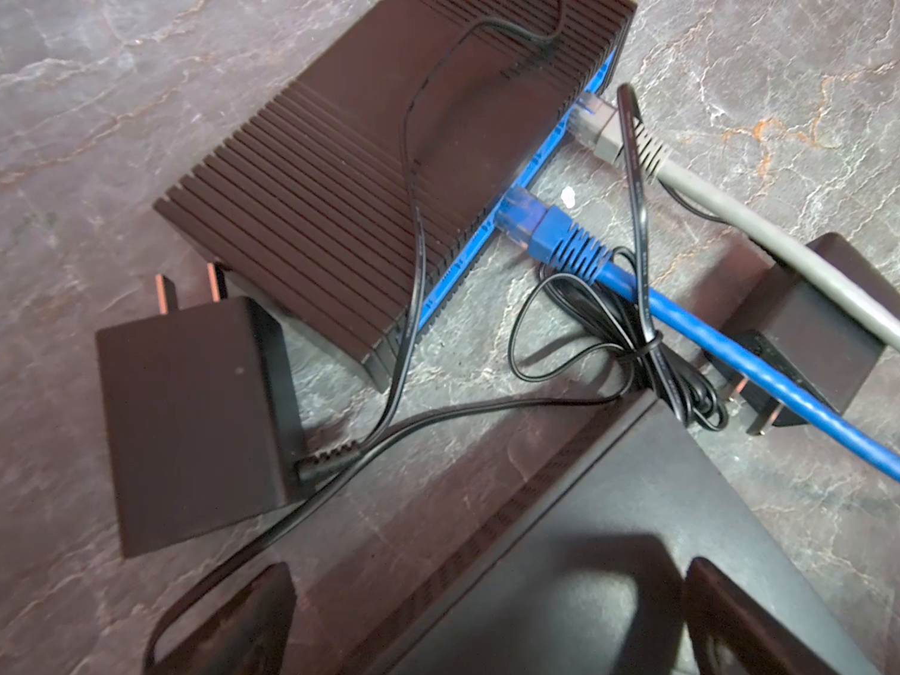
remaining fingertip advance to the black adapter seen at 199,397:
2 cm.
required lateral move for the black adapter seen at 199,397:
Left.
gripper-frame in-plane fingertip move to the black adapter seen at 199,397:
Left 6 cm, up 4 cm.
